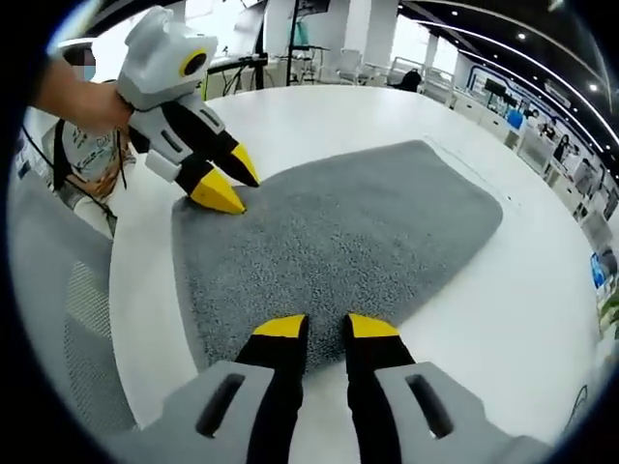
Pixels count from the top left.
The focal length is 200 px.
depth from camera for the towel @ (x=339, y=242)
Write numbers in words. six inches
Would you say the surface at (x=419, y=216) or the surface at (x=168, y=300) is farther from the camera? the surface at (x=419, y=216)
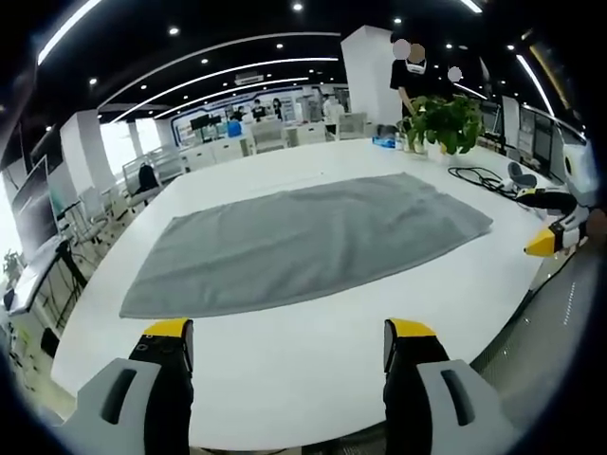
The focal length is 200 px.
depth from camera for the white counter @ (x=313, y=332)
Write numbers in words. eight inches
Would you say the surface at (x=188, y=191) or the surface at (x=215, y=106) is farther from the camera? the surface at (x=215, y=106)
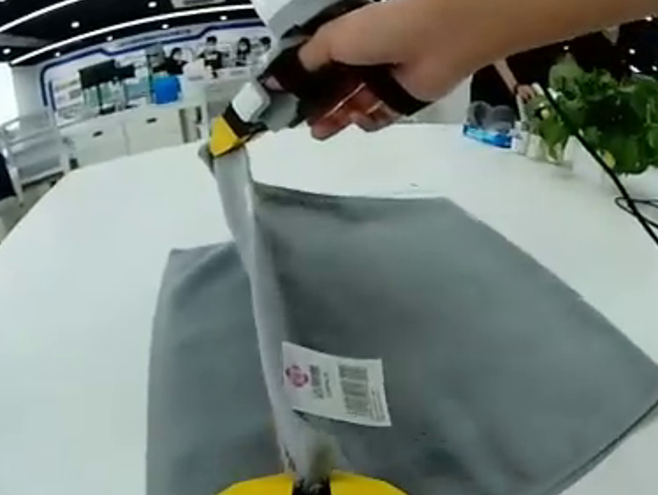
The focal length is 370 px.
depth from camera for the white table @ (x=21, y=404)
Write numbers in words. seven inches
Would you say the potted plant @ (x=602, y=111) or the white barcode label @ (x=338, y=384) is farther from the camera? the potted plant
